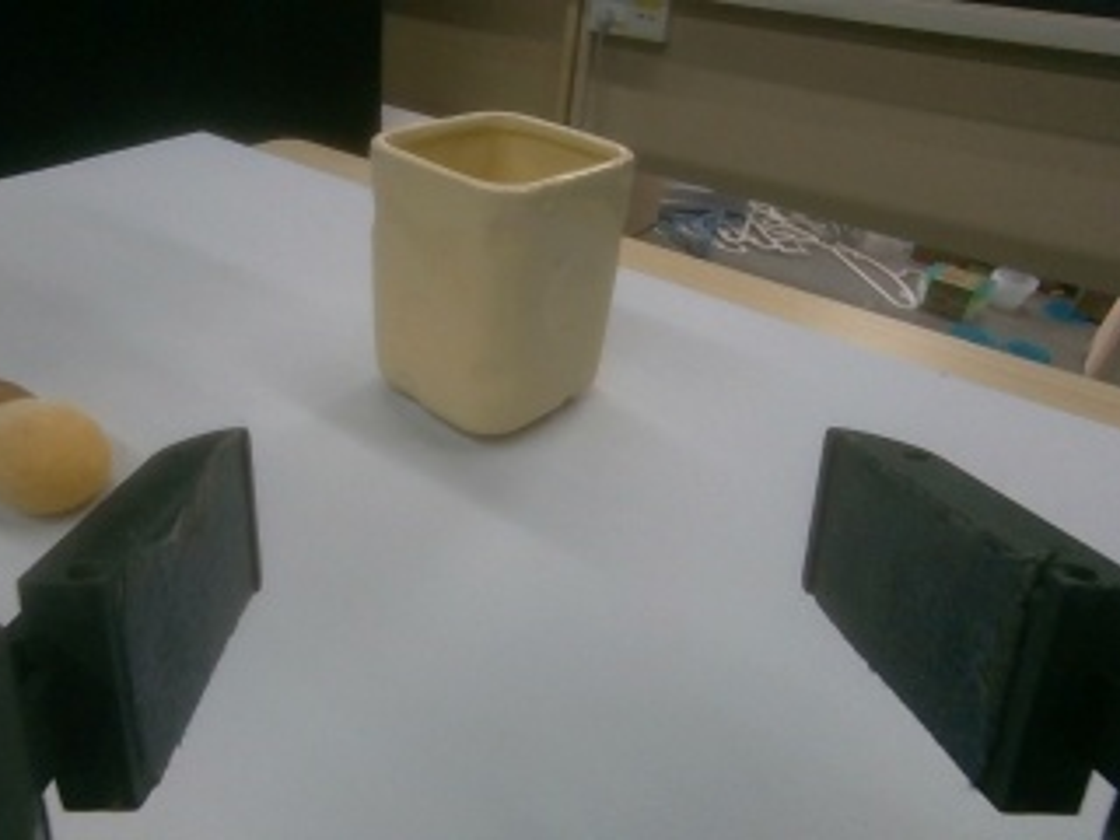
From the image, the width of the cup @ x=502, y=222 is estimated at 4 inches.
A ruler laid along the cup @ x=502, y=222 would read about 5 inches.
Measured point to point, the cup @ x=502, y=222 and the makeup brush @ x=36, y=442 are 7 inches apart.
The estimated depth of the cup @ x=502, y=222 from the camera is 10 inches.
